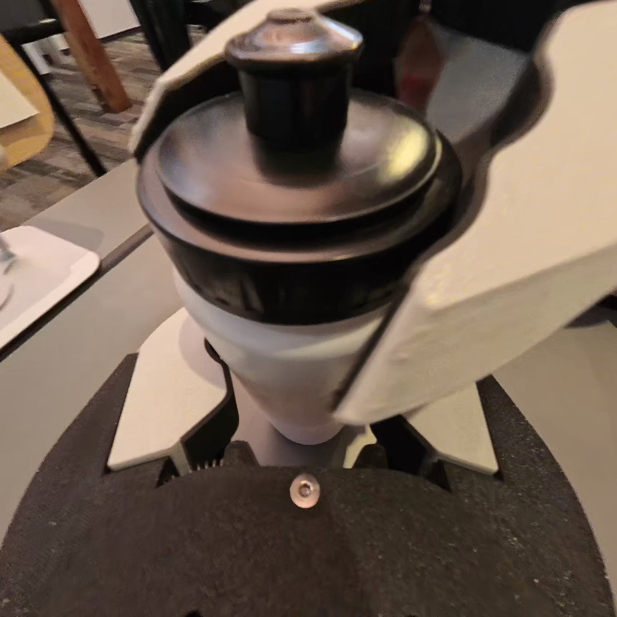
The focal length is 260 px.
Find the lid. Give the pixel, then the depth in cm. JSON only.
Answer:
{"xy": [293, 207], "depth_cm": 3.9}

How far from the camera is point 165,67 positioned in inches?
56.26

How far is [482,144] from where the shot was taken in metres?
0.079

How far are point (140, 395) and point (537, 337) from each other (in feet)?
0.289

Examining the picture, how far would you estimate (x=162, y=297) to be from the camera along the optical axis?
0.288 meters

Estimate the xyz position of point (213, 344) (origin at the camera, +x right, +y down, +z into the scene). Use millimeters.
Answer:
(-26, 10, 71)

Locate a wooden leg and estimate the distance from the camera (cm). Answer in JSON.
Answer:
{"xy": [90, 53], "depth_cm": 193.8}

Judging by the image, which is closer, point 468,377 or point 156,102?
point 468,377

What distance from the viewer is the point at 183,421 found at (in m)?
0.065

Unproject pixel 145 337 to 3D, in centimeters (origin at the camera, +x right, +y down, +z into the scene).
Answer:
(-16.3, 2.9, 25.9)

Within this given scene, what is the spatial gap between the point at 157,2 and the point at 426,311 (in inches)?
94.80

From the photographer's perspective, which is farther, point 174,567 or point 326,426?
point 326,426

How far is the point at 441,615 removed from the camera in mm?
37

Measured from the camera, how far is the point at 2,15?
49.3 cm

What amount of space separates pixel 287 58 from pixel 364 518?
0.075m

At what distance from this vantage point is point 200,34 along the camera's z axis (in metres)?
3.523

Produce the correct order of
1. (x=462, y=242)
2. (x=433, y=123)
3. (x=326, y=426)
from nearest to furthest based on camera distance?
(x=462, y=242) < (x=433, y=123) < (x=326, y=426)

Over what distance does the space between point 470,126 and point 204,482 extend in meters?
0.117

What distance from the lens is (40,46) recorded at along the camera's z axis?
2897mm
